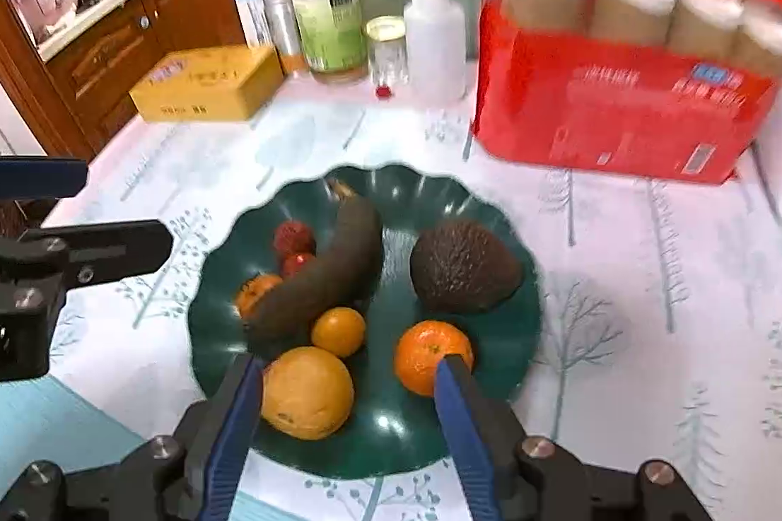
In a horizontally flipped copy of this image, which side of the brown overripe banana would the avocado be on, right or left?
(A) left
(B) right
A
Which direction would be a mistaken instruction for sliding from the avocado over to the brown overripe banana in this image, right or left?
(A) left
(B) right
B
